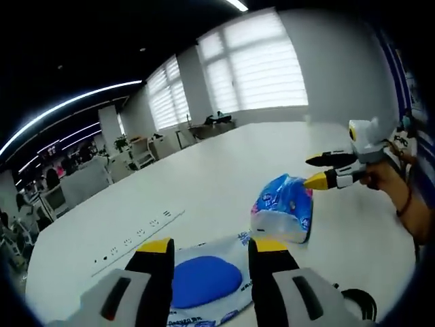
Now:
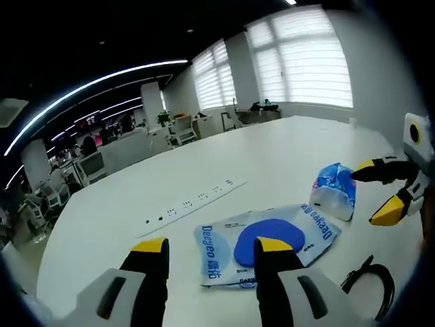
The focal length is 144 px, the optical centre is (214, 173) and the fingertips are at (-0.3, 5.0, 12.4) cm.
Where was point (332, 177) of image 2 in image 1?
[274, 196]
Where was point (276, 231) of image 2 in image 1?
[207, 270]
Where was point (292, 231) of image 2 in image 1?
[225, 269]
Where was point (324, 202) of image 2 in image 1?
[268, 227]
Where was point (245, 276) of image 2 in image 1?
[175, 318]
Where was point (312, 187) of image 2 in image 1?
[251, 212]
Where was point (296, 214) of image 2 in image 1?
[231, 247]
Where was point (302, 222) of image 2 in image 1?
[238, 256]
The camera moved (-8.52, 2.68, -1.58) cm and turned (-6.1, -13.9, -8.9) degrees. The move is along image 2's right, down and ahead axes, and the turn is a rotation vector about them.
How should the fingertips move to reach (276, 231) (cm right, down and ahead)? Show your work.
Match in image 1: (207, 270)
Lens distortion: too large to triangulate
Depth by eye: about 19.8 cm
Right of the camera: about 9.7 cm
Down from the camera: about 9.0 cm
From the fingertips = (right, down, depth) - fingertips = (9.7, 9.0, 19.8) - (-0.3, 5.0, 12.4) = (10.0, 4.0, 7.4) cm
Would closing now pinch that exact spot? no
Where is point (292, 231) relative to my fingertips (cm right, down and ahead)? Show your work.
Match in image 1: (225, 269)
Lens distortion: too large to triangulate
Depth by eye: about 18.9 cm
Right of the camera: about 12.2 cm
Down from the camera: about 9.1 cm
From the fingertips = (right, down, depth) - fingertips = (12.2, 9.1, 18.9) - (-0.3, 5.0, 12.4) = (12.5, 4.1, 6.5) cm
Would closing now pinch that exact spot? no
